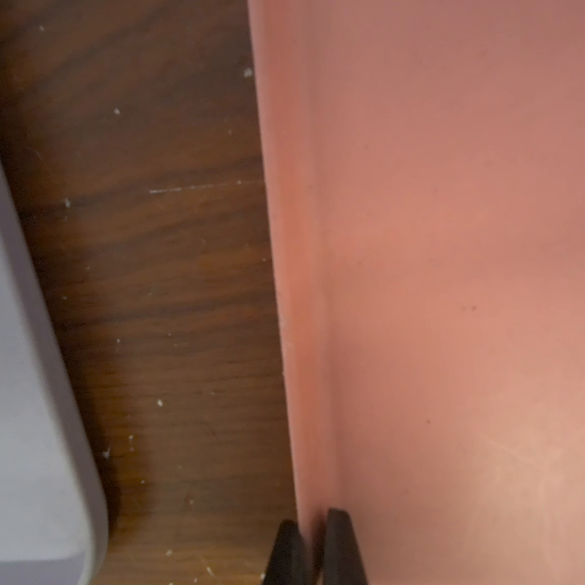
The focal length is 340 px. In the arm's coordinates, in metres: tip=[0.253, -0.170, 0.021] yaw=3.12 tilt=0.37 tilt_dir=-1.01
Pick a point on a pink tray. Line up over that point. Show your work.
Pink tray: at (296, 266)
Where the gripper would land: (297, 491)
Offset right in the picture ≈ 0.001 m
Offset up in the picture ≈ 0.062 m
Picture right, in the arm's axes = (cos(yaw), sin(yaw)) = (cos(3.12), sin(3.12)) = (-1.000, 0.022)
Picture up, in the arm's axes = (-sin(yaw), cos(yaw)) = (-0.022, -1.000)
Move = offset right · picture right + offset up · picture up = 0.001 · (-1.000, 0.022) + 0.062 · (-0.022, -1.000) = (-0.002, -0.062) m
Target = tip + move = (0.253, -0.170) + (-0.002, -0.062) = (0.251, -0.232) m
Distance to move = √((-0.002)² + (-0.062)²) = 0.062 m
Lined up before the move (within 0.02 m)? 0.062 ≥ 0.02, so no
